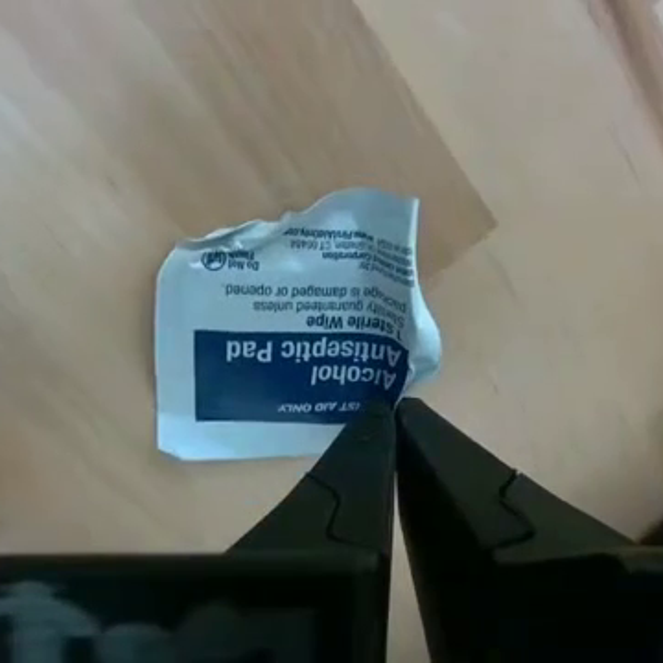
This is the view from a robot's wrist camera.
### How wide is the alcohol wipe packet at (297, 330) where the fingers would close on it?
That'd be about 4.7cm.

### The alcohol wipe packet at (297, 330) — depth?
I'd say 10.3cm.

